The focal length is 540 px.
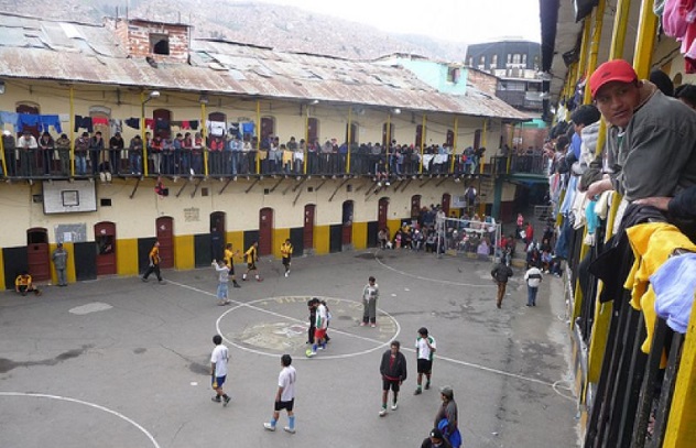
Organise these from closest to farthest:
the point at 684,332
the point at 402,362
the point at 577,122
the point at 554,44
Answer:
the point at 684,332, the point at 577,122, the point at 402,362, the point at 554,44

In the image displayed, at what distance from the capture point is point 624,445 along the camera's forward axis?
354 cm

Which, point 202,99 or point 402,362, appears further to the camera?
point 202,99

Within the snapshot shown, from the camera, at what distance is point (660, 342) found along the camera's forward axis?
2869 mm

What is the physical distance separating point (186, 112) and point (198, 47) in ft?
17.1

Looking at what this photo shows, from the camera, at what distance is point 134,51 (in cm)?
2411

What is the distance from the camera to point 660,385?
129 inches

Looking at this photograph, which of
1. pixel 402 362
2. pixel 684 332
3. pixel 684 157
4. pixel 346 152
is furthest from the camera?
pixel 346 152

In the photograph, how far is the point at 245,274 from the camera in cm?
2442

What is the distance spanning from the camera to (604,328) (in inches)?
271

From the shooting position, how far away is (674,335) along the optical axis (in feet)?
8.77

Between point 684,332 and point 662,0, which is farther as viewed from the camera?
point 662,0

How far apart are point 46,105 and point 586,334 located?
68.8ft

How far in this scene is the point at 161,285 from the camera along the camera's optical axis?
22.6m

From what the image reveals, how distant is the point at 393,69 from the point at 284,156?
563 inches

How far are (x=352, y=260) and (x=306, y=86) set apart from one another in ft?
31.1

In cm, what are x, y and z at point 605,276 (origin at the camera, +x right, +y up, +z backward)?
(191, -39, -402)

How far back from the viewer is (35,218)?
21469 mm

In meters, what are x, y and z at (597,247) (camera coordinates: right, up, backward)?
(3.38, -0.31, -7.33)

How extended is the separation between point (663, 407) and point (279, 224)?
2646cm

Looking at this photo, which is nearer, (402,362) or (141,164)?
(402,362)

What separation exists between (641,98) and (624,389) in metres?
2.08

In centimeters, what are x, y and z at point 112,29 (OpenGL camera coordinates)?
(-1125, 933, -2592)
